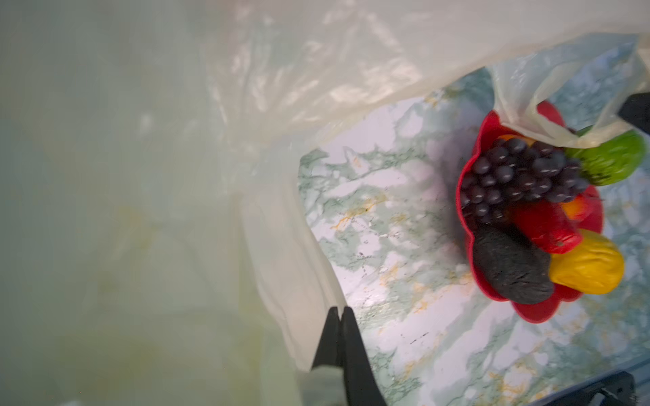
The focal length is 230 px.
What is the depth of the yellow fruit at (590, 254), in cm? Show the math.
True size ≈ 6.8 cm
Endpoints: (578, 290), (598, 233)
Apparent size = √((598 − 578)² + (290 − 233)²) = 60 px
Distance from the camera = focal length × true size / apparent size = 230 × 6.8 / 60 = 26.1 cm
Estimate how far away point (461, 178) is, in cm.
24.7
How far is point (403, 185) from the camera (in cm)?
28.0
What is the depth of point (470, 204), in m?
0.271
